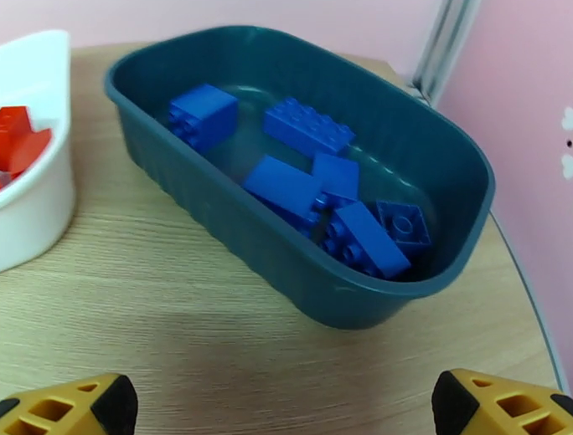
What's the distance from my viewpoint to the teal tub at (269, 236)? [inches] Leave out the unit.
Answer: 5.7
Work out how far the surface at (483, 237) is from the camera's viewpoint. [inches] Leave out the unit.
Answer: 9.8
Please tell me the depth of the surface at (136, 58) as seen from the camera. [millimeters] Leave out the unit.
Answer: 209
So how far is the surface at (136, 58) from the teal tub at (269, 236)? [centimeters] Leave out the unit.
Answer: 16.7
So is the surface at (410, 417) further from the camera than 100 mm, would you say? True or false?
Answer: True.
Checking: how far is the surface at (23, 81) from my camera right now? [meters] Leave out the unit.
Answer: 0.253
